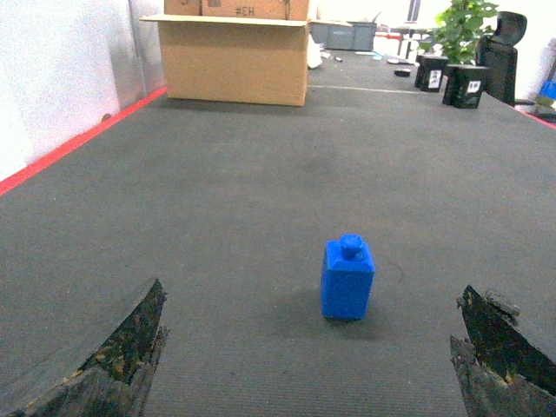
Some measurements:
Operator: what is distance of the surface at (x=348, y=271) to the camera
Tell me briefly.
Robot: The surface at (x=348, y=271) lies at roughly 13.4 in from the camera.
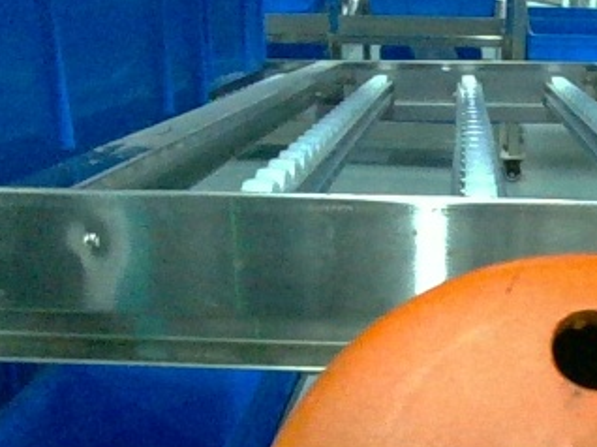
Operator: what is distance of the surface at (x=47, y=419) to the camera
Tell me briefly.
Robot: The surface at (x=47, y=419) lies at roughly 42.6 in from the camera.
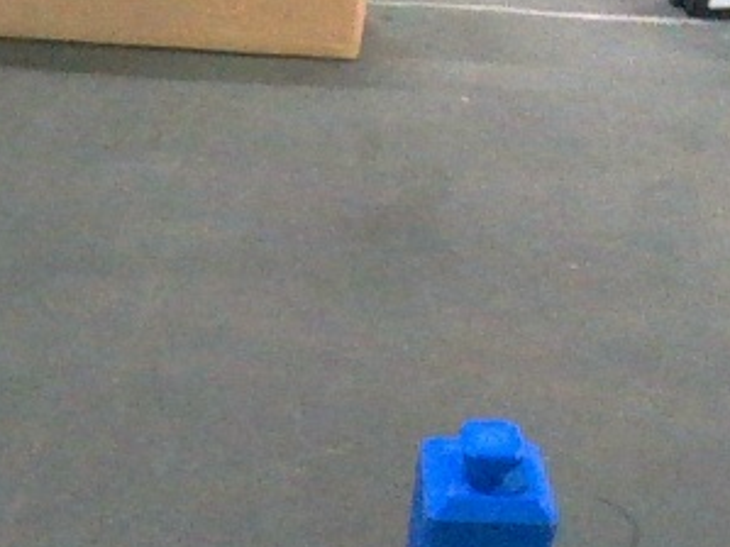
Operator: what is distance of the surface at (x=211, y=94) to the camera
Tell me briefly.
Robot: The surface at (x=211, y=94) lies at roughly 40.5 in from the camera.
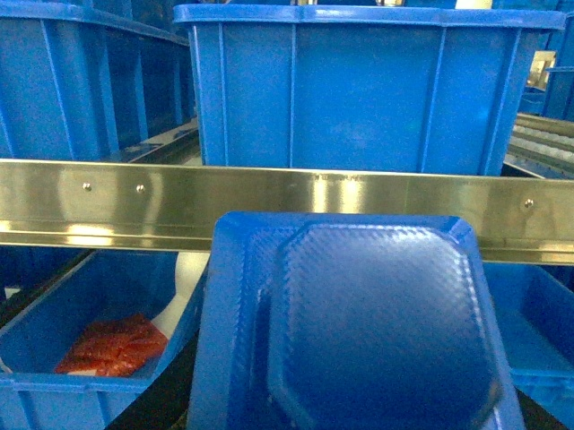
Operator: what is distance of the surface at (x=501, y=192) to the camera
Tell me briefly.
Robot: The surface at (x=501, y=192) lies at roughly 13.9 in from the camera.
